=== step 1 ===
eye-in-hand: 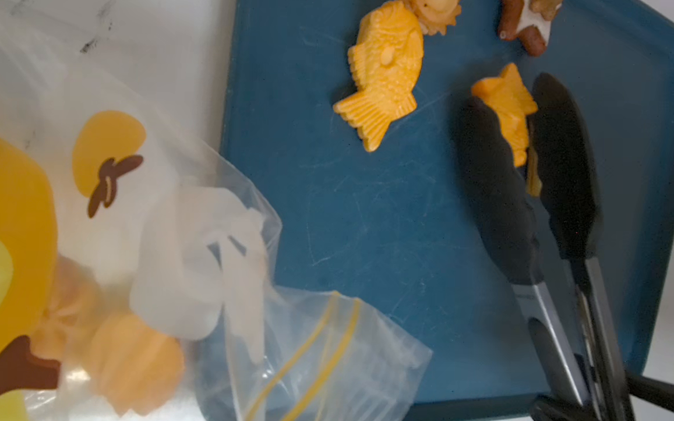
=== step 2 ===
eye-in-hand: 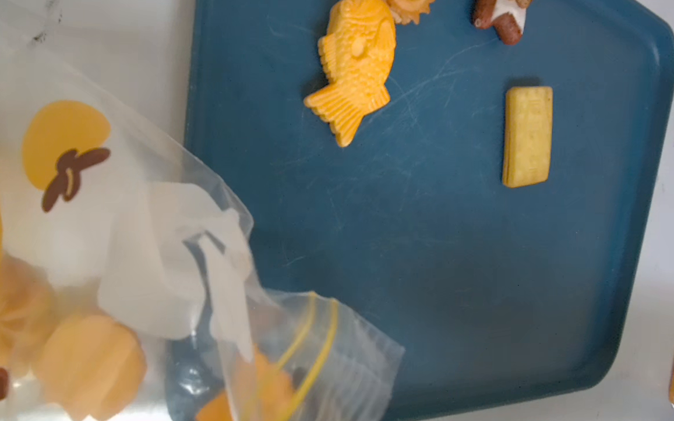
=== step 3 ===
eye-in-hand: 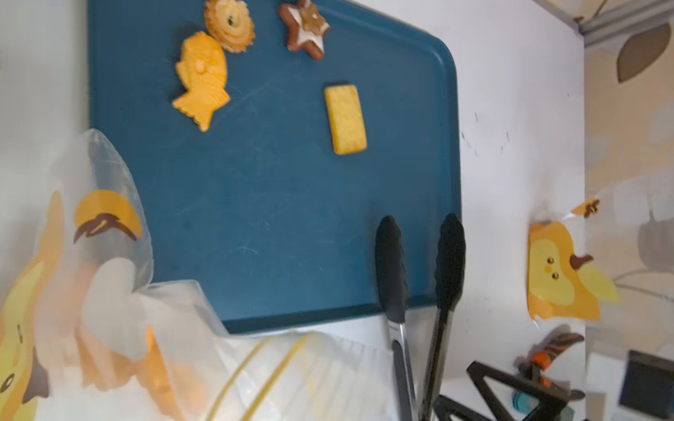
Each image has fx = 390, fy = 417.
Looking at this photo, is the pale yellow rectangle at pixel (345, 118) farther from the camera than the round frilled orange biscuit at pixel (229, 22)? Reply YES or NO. YES
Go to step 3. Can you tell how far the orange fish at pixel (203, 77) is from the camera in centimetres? 27
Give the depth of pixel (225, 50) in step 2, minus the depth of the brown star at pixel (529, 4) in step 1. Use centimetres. -8
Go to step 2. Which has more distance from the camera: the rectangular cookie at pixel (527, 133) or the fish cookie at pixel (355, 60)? rectangular cookie
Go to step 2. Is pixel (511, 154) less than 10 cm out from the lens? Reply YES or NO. NO
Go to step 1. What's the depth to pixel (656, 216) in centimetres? 37
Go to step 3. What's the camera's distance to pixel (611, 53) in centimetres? 76
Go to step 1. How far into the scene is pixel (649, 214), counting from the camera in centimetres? 36
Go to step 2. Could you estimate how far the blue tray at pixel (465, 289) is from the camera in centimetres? 27
